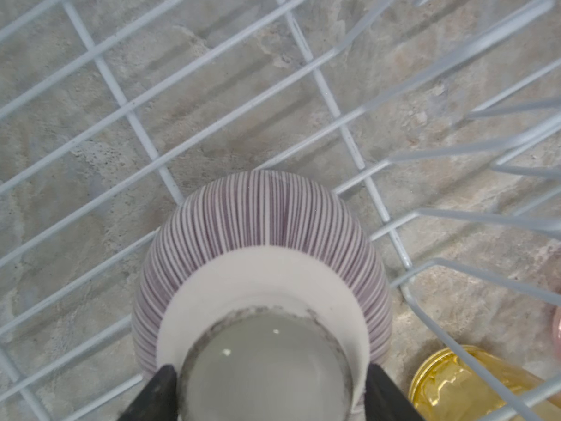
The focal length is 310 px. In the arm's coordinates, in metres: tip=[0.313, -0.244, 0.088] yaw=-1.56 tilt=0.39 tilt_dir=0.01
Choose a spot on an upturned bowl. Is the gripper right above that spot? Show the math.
Upturned bowl: pixel (267, 227)
Going straight down, the gripper lands at: (268, 383)
Error right in the picture ≈ -0.001 m
Error up in the picture ≈ 0.042 m
Picture right, in the arm's axes = (cos(yaw), sin(yaw)) = (cos(-1.56), sin(-1.56)) = (0.011, -1.000)
Picture up, in the arm's axes = (-sin(yaw), cos(yaw)) = (1.000, 0.011)
Move = error right · picture right + error up · picture up = -0.001 · (0.011, -1.000) + 0.042 · (1.000, 0.011) = (0.042, 0.001) m
New position = tip + move = (0.313, -0.244) + (0.042, 0.001) = (0.355, -0.243) m
Length of the move = √(0.042² + 0.001²) = 0.042 m
Lined up (within 0.02 m)? 0.042 ≥ 0.02, so no
